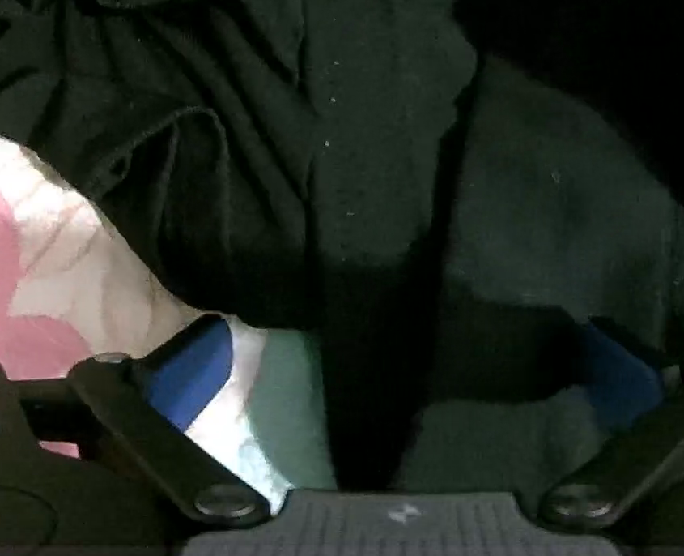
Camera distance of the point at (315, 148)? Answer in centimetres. Depth: 15.2 centimetres.
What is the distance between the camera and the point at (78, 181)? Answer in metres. 0.146 metres from the camera.
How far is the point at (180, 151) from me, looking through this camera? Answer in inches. The camera is 5.8 inches from the point at (180, 151).
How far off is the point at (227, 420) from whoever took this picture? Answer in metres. It's roughly 0.150 metres from the lens.
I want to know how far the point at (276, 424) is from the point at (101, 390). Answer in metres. Roughly 0.068 metres in a straight line.
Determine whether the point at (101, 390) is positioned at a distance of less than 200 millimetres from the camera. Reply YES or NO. YES.
